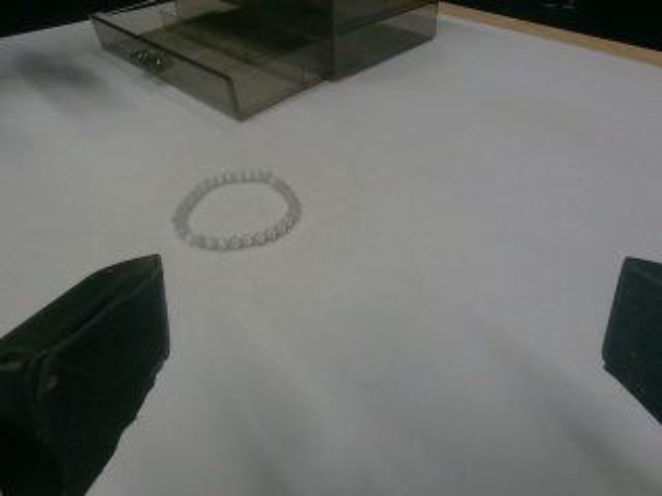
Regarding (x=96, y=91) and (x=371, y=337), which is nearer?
(x=371, y=337)

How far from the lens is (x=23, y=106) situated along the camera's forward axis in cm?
34.5

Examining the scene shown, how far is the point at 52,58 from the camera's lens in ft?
1.375

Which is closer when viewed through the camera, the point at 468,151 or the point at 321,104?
the point at 468,151

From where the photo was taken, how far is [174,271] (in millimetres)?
206

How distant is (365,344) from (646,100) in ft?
0.924

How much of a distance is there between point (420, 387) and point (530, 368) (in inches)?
1.61

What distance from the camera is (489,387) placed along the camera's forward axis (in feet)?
0.513

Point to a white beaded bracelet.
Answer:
[238,209]

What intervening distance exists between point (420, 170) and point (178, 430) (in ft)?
0.592

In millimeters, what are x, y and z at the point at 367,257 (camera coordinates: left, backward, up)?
(-17, -206, -4)

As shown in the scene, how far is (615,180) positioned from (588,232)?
0.051 meters

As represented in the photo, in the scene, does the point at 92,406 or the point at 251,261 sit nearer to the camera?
the point at 92,406

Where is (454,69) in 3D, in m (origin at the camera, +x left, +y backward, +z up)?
(-0.099, -0.358, 0.144)

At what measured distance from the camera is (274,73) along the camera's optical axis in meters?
0.313

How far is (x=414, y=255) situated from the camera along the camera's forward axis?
0.206 meters

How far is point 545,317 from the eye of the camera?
177mm

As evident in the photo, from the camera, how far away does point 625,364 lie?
8.5cm
